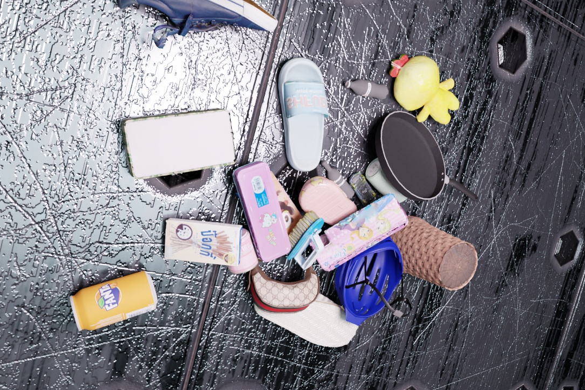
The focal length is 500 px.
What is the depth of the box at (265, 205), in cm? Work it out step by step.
Opposite edges: (248, 164), (278, 258)
Real span across the line of sight ~ 20.7 cm
Span in the image = sqrt((278 - 248)**2 + (258 - 164)**2) = 99 px
Depth = focal length * real span / span in the image = 500 * 20.7 / 99 = 104.5 cm
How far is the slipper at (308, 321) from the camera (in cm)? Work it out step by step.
Opposite edges: (255, 304), (337, 347)
Real span across the line of sight ~ 21.8 cm
Span in the image = sqrt((337 - 255)**2 + (347 - 304)**2) = 93 px
Depth = focal length * real span / span in the image = 500 * 21.8 / 93 = 117.2 cm
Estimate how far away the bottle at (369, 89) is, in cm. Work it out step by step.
Opposite edges: (344, 83), (388, 94)
Real span across the line of sight ~ 10.5 cm
Span in the image = sqrt((388 - 344)**2 + (94 - 83)**2) = 45 px
Depth = focal length * real span / span in the image = 500 * 10.5 / 45 = 116.7 cm
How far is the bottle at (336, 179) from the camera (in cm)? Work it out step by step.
Opposite edges: (320, 162), (354, 194)
Real span across the line of sight ~ 10.9 cm
Span in the image = sqrt((354 - 320)**2 + (194 - 162)**2) = 47 px
Depth = focal length * real span / span in the image = 500 * 10.9 / 47 = 116.0 cm
